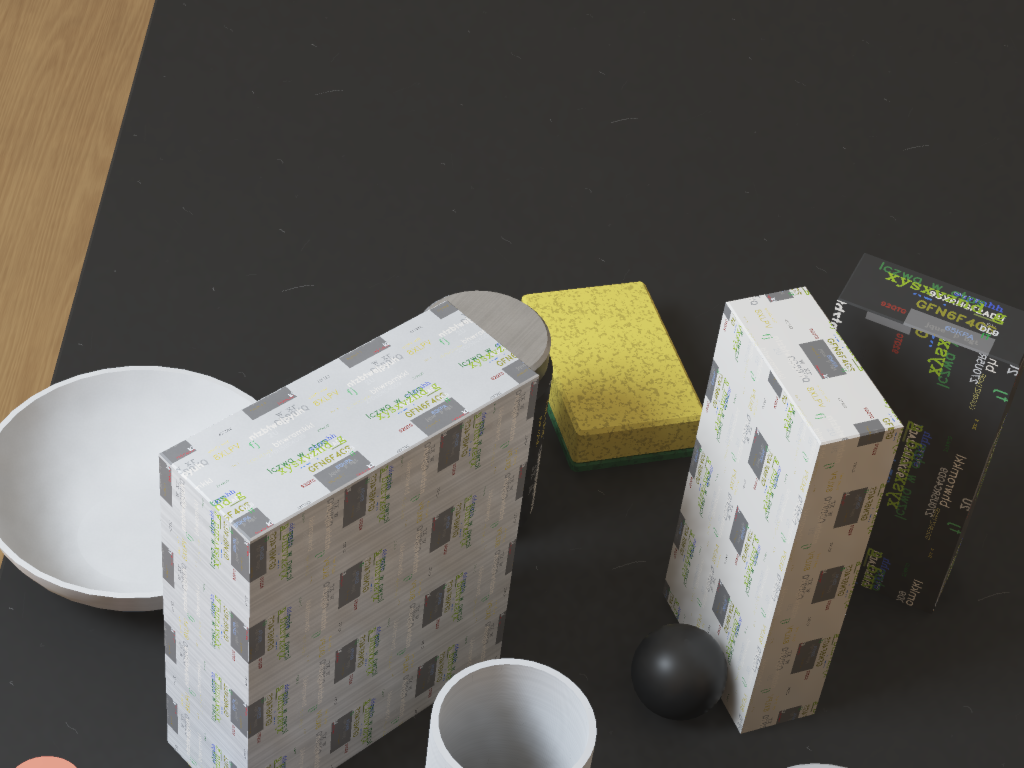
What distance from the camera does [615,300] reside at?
1177 millimetres

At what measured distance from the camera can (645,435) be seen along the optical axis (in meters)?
1.114

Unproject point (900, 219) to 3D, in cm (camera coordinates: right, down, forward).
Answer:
(23.7, -10.1, 130.1)

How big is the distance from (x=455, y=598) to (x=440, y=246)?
13.23 inches

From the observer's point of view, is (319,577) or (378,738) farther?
(378,738)

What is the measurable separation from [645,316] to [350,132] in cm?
25.4

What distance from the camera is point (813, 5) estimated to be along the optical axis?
1.463 m

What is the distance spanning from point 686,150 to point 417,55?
0.619ft

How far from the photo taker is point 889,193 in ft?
4.327

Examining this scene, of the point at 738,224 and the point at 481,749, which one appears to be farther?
the point at 738,224

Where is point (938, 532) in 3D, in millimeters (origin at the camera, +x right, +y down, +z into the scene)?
(207, 72, 1035)

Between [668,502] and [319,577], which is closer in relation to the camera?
[319,577]

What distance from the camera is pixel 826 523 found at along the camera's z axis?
2.991 ft

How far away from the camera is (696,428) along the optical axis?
44.14 inches

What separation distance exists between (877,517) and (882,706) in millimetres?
92

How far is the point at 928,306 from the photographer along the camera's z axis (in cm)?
97.6

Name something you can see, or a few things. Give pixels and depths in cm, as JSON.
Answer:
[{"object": "bowl", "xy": [99, 478], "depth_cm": 107.8}]

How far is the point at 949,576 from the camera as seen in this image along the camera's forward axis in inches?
42.99
